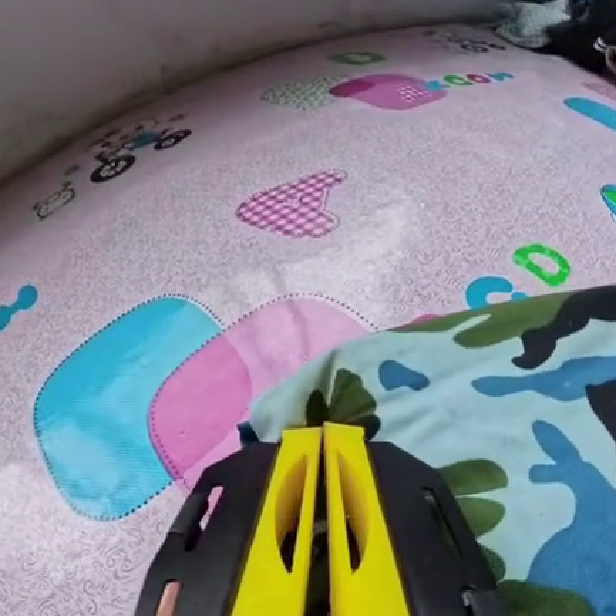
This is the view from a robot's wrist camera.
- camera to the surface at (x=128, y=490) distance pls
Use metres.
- I'd say 0.187 m.
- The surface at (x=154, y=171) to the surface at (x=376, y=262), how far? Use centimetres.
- Best guess: 28.4 cm.
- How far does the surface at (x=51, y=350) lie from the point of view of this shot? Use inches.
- Roughly 10.5 in from the viewpoint.
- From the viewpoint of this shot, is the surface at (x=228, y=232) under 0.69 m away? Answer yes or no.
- yes
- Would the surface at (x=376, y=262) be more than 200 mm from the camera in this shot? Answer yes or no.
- yes
